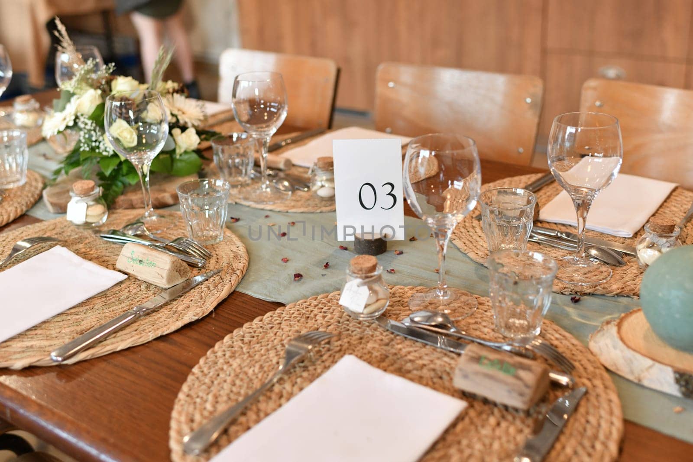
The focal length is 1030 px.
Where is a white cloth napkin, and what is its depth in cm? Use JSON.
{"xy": [614, 205], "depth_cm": 140.2}
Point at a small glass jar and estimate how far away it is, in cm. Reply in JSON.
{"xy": [364, 289], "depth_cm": 111.0}
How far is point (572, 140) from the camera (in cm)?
120.6
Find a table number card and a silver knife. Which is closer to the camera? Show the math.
Table number card: pixel (369, 188), depth ≈ 129.2 cm
Silver knife: pixel (450, 345), depth ≈ 106.2 cm
Depths: 106.2 < 129.2
Closer to the camera: silver knife
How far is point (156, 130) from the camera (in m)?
1.38
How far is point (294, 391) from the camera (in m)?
1.01
